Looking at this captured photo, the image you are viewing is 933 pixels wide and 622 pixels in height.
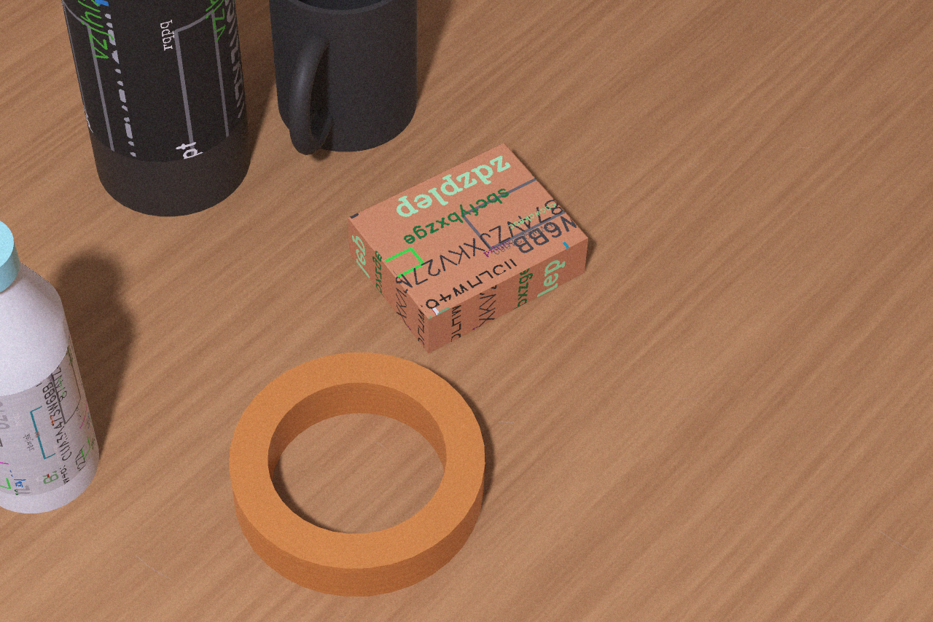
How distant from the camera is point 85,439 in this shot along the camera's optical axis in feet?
2.612

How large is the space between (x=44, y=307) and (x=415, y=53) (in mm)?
266

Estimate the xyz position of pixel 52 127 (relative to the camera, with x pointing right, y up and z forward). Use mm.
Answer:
(-207, 92, 941)

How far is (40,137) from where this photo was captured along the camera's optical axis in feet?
3.073

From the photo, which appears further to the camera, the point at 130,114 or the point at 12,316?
the point at 130,114

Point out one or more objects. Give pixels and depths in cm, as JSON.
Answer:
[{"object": "box", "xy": [466, 246], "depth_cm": 86.4}]

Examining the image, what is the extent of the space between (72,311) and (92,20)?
14.2cm

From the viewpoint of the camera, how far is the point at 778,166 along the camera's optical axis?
3.068ft

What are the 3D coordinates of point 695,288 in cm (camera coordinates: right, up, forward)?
(10.8, 1.0, 88.8)

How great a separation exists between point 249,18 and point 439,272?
0.217m

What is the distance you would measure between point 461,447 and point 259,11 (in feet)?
1.008

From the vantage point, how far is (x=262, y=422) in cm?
80.9

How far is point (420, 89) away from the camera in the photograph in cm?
96.2

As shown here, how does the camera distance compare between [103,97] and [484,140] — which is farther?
[484,140]

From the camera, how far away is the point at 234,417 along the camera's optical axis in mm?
839

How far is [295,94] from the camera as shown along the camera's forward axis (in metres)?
0.861

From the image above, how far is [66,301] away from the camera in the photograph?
2.874 ft

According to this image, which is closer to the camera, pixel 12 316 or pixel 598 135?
pixel 12 316
